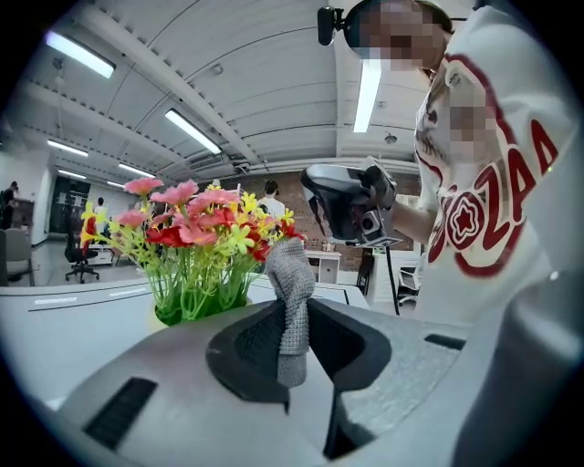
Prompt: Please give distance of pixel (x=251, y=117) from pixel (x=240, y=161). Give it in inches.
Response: About 52.3in.

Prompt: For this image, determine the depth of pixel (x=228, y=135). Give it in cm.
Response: About 215.8cm.

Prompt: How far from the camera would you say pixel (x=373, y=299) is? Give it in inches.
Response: About 82.0in.

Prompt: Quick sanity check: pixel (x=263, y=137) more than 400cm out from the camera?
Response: No.

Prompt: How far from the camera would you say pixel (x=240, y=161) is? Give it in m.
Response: About 3.101m.

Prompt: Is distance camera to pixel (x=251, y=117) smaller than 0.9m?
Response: No.

